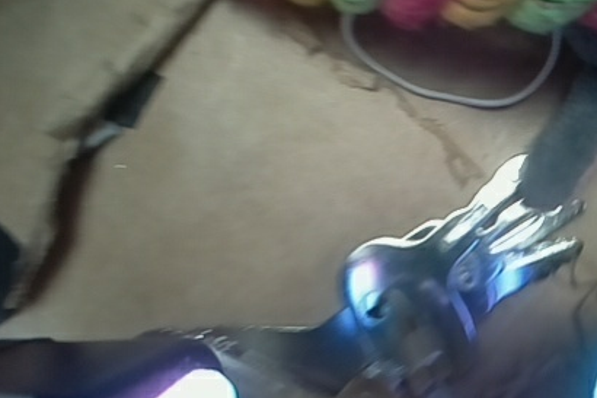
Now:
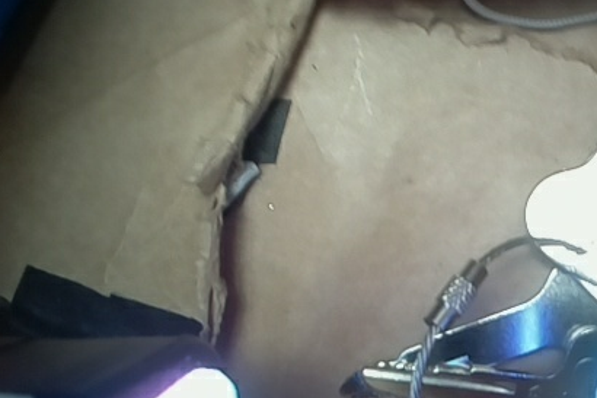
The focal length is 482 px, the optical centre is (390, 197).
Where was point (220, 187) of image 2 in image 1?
[70, 140]
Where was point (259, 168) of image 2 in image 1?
[120, 129]
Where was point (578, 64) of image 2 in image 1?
[432, 138]
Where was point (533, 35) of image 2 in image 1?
[404, 95]
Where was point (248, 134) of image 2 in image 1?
[112, 99]
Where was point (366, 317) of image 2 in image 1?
[173, 290]
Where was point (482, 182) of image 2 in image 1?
[308, 212]
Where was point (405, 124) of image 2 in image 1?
[259, 136]
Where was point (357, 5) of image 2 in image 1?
[253, 6]
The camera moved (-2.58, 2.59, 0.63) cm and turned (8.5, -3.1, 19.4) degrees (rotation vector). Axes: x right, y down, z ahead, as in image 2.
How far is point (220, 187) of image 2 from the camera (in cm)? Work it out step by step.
Same point in image 1: (70, 140)
Lens distortion: too large to triangulate
Depth ≈ 9.3 cm
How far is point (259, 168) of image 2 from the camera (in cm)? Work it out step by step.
Same point in image 1: (120, 129)
Lens distortion: too large to triangulate
Depth ≈ 9.9 cm
